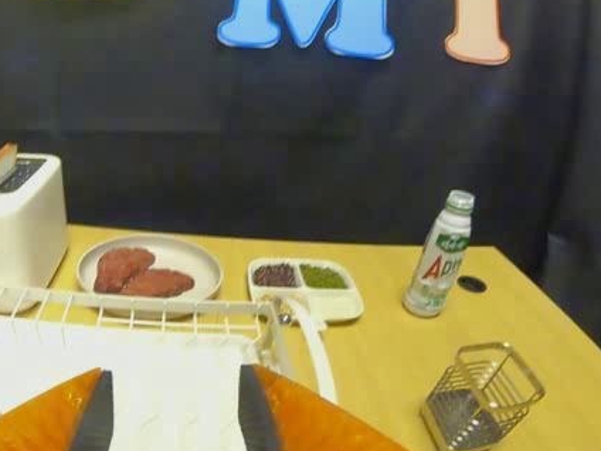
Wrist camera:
the wooden table at <543, 416> distance from viewpoint ... 19 inches
the white toaster at <0, 221> or the small two-part dish at <306, 285> in front ... the white toaster
the spot at pixel <170, 56> observed depth ... 30 inches
depth at the bottle at <438, 255> ... 25 inches
the spot at pixel <169, 437> depth estimate ... 15 inches
the spot at pixel <170, 56> to the small two-part dish at <306, 285> straight line ... 20 inches
